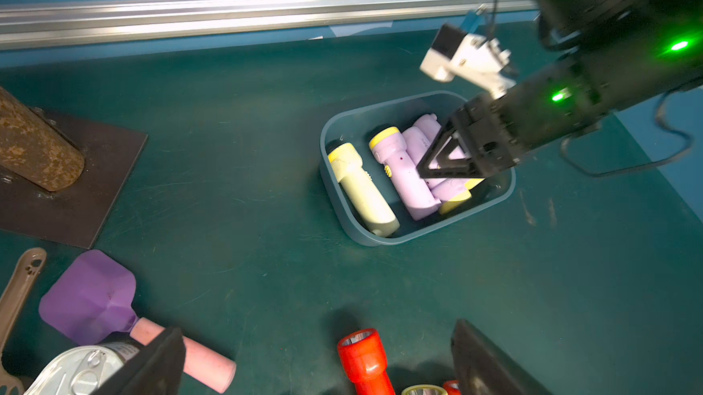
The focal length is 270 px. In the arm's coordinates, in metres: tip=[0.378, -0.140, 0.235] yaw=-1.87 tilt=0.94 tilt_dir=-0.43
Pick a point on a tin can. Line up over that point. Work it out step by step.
Tin can: at (79, 370)
Spot straight below the gripper: (280, 317)
Offset right in the image: about -0.155 m
Offset up in the image: about -0.034 m
Image right, in the arm's axes = (cos(yaw), sin(yaw)) = (cos(-1.87), sin(-1.87)) = (-0.295, -0.956)
Image up, in the arm's axes = (-sin(yaw), cos(yaw)) = (0.956, -0.295)
Move = offset right * image right + offset up * image up = -0.155 * (-0.295, -0.956) + (-0.034) * (0.956, -0.295) = (0.013, 0.158) m
New position = tip + move = (0.378, -0.140) + (0.013, 0.158) = (0.391, 0.018) m
Distance to move = sqrt(0.013^2 + 0.158^2) = 0.159 m
Lined up before moving (within 0.02 m)? 0.159 >= 0.02, so no
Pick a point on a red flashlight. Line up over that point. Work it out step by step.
Red flashlight: at (359, 349)
Spot straight below the gripper: (280, 317)
Offset right in the image: about 0.074 m
Offset up in the image: about -0.025 m
Image right, in the arm's axes = (cos(yaw), sin(yaw)) = (cos(-1.87), sin(-1.87)) = (-0.295, -0.956)
Image up, in the arm's axes = (-sin(yaw), cos(yaw)) = (0.956, -0.295)
Move = offset right * image right + offset up * image up = 0.074 * (-0.295, -0.956) + (-0.025) * (0.956, -0.295) = (-0.046, -0.063) m
New position = tip + move = (0.378, -0.140) + (-0.046, -0.063) = (0.332, -0.203) m
Distance to move = sqrt((-0.046)^2 + (-0.063)^2) = 0.078 m
Lined up before moving (within 0.02 m)? 0.078 >= 0.02, so no
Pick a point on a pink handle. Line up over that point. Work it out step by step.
Pink handle: at (213, 369)
Spot straight below the gripper: (280, 317)
Offset right in the image: about -0.060 m
Offset up in the image: about -0.039 m
Image right, in the arm's axes = (cos(yaw), sin(yaw)) = (cos(-1.87), sin(-1.87)) = (-0.295, -0.956)
Image up, in the arm's axes = (-sin(yaw), cos(yaw)) = (0.956, -0.295)
Move = offset right * image right + offset up * image up = -0.060 * (-0.295, -0.956) + (-0.039) * (0.956, -0.295) = (-0.020, 0.069) m
New position = tip + move = (0.378, -0.140) + (-0.020, 0.069) = (0.358, -0.071) m
Distance to move = sqrt((-0.020)^2 + 0.069^2) = 0.072 m
Lined up before moving (within 0.02 m)? 0.072 >= 0.02, so no
